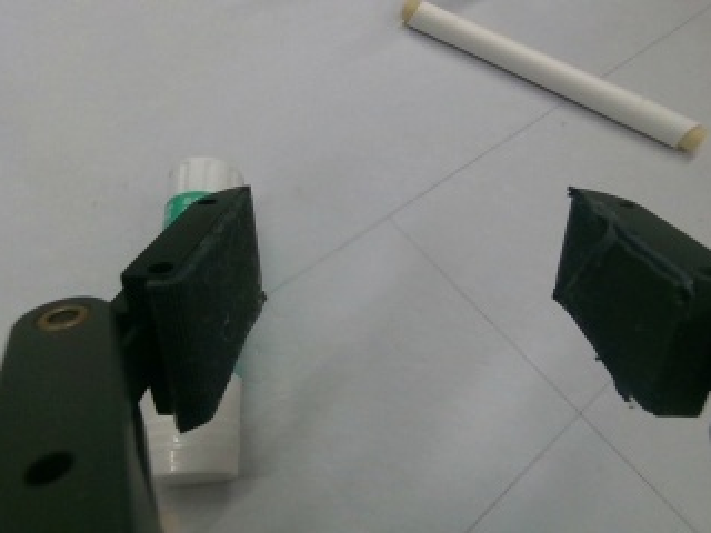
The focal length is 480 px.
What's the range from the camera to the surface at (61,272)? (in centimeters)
Its depth is about 16.1 centimeters.

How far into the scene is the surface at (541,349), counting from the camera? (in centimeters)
15.5 centimeters, roughly.

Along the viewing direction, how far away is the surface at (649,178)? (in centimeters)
About 19.3 centimeters.

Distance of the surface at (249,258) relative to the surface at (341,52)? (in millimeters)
approx 162 millimeters

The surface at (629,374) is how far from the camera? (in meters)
About 0.079 meters.

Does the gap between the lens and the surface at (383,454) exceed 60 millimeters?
Yes

